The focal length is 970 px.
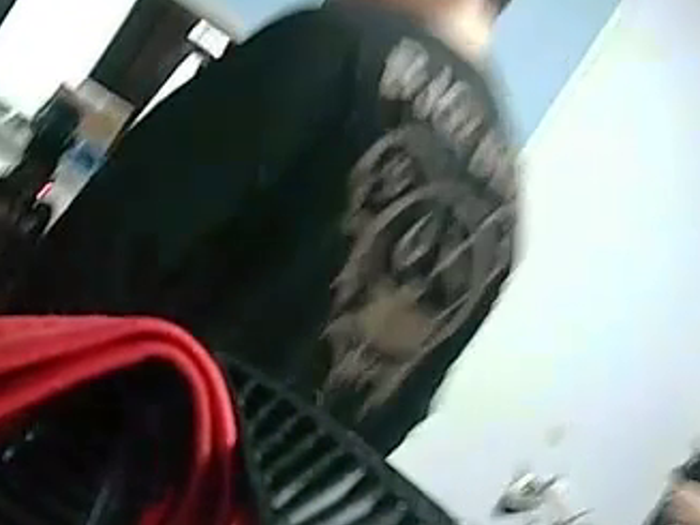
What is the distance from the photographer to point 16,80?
229.4 cm

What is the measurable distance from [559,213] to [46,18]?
60.64 inches

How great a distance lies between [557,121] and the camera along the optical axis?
2.86m

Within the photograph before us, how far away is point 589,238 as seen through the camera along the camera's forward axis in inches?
116.15

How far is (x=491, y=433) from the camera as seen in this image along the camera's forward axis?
2.94m

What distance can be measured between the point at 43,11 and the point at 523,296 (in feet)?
5.11

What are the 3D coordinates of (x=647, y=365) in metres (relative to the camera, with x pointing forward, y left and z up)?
(3.068, -0.872, -0.301)

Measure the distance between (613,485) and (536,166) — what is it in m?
0.99

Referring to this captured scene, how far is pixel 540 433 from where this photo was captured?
298.5 cm

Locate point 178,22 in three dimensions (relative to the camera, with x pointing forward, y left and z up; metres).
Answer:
(2.394, 0.427, 0.604)

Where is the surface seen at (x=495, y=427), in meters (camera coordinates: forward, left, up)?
(2.936, -0.415, -0.476)

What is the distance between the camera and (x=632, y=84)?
291.7cm

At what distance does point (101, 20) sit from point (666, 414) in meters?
2.03

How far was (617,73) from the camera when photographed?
2.90m

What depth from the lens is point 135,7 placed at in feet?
7.73

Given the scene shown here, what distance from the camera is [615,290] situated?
300.1 cm
